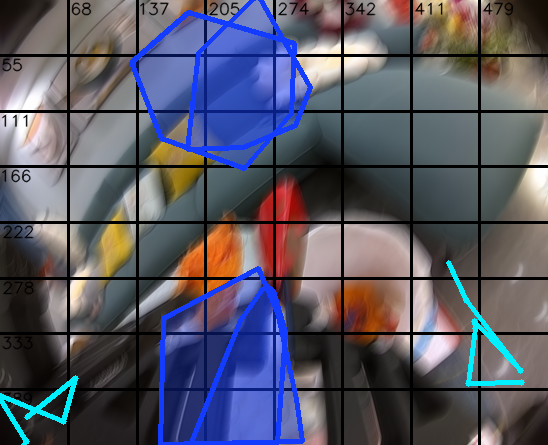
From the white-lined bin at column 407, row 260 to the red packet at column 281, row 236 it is 22.8 centimeters.
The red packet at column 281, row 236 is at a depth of 13.5 centimeters.
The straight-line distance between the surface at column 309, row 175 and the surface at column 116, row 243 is 144.4 centimeters.
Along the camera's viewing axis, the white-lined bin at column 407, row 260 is 26.0 centimeters out.
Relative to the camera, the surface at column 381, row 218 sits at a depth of 82.9 centimeters.
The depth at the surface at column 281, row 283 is 11.7 centimeters.
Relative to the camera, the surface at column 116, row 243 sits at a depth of 124.6 centimeters.
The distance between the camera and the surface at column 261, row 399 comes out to 25.7 centimeters.
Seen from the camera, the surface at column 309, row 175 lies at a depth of 124.4 centimeters.
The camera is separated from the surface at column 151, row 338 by 9.0 centimeters.
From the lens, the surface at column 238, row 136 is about 118.8 centimeters away.
